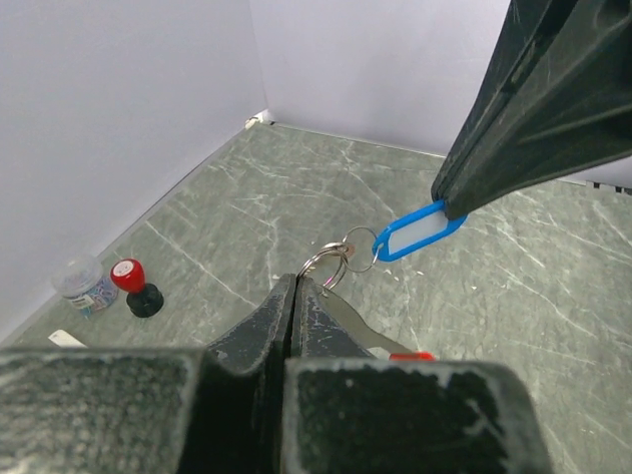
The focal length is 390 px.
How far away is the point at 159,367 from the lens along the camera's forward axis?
34 mm

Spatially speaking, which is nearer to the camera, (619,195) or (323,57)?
(619,195)

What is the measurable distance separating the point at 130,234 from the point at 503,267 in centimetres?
53.8

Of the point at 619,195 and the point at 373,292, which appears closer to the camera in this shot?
the point at 373,292

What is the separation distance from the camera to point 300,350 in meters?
0.081

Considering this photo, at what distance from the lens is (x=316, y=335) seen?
0.294 feet

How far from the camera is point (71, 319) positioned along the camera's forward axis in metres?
0.500

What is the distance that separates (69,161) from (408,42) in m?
0.536

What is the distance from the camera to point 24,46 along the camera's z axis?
0.434 metres

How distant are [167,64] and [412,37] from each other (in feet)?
1.278

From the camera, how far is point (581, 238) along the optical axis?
0.522 m

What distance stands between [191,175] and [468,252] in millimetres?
482

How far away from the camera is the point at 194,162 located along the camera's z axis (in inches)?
28.65

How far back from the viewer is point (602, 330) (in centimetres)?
42.7

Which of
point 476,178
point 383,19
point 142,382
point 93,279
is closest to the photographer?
point 142,382

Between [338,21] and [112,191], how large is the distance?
0.462 m

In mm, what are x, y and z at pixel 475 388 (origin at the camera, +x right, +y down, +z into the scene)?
(14, 13, 33)

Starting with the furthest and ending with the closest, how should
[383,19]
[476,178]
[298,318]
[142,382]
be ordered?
[383,19] → [476,178] → [298,318] → [142,382]

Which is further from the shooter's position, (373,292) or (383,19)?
(383,19)

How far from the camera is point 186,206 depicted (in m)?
0.640

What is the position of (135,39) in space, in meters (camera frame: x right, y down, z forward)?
(-0.255, -0.279, 0.550)

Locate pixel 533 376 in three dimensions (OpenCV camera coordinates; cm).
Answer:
(22.3, 14.3, 39.8)

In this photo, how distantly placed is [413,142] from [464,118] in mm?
105
